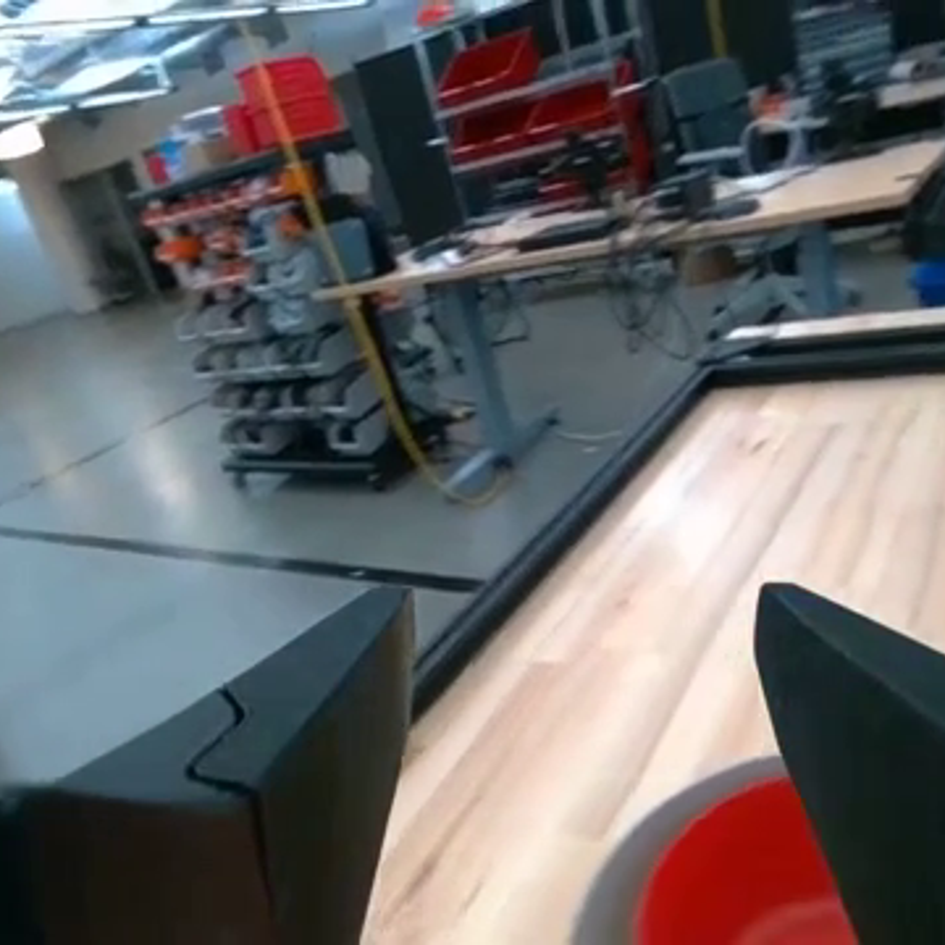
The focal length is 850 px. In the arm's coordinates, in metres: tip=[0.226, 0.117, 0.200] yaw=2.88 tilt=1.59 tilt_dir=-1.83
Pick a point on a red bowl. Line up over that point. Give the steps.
Red bowl: pixel (744, 880)
Where the gripper would land: below the picture
Gap right in the picture ~ 0.023 m
Gap up in the picture ~ 0.115 m
Picture right, in the arm's axes = (cos(yaw), sin(yaw)) = (cos(2.88), sin(2.88)) = (-0.966, 0.259)
Picture up, in the arm's axes = (-sin(yaw), cos(yaw)) = (-0.259, -0.966)
Move = gap right * picture right + gap up * picture up = 0.023 * (-0.966, 0.259) + 0.115 * (-0.259, -0.966) = (-0.052, -0.105) m
Target = tip + move = (0.226, 0.117) + (-0.052, -0.105) = (0.174, 0.012) m
Length of the move = sqrt((-0.052)**2 + (-0.105)**2) = 0.117 m
Lined up before moving (within 0.02 m)? 0.117 >= 0.02, so no
